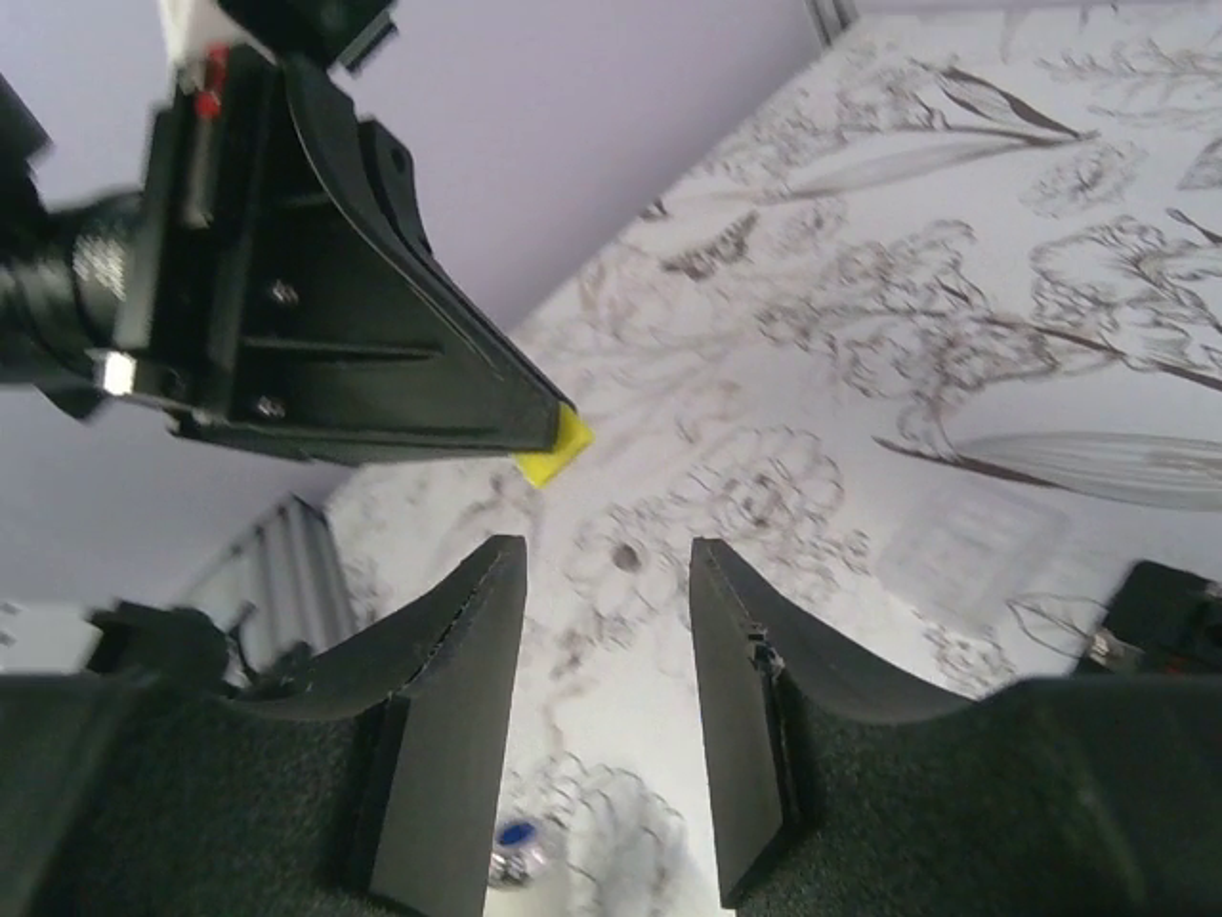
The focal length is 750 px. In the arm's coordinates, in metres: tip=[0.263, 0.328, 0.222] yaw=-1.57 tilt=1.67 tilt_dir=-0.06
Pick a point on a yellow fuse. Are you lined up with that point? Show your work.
Yellow fuse: at (541, 467)
Spot straight below the gripper: (892, 873)
Error right in the picture: about -0.014 m
Error up in the picture: about 0.032 m
Picture right, in the arm's axes = (cos(yaw), sin(yaw)) = (cos(-1.57), sin(-1.57)) = (0.001, -1.000)
Picture up, in the arm's axes = (-sin(yaw), cos(yaw)) = (1.000, 0.001)
Move = error right * picture right + error up * picture up = -0.014 * (0.001, -1.000) + 0.032 * (1.000, 0.001) = (0.032, 0.014) m
Target = tip + move = (0.263, 0.328) + (0.032, 0.014) = (0.295, 0.342) m
Length of the move = sqrt(0.032^2 + 0.014^2) = 0.035 m
Lined up (within 0.02 m)? 0.035 >= 0.02, so no
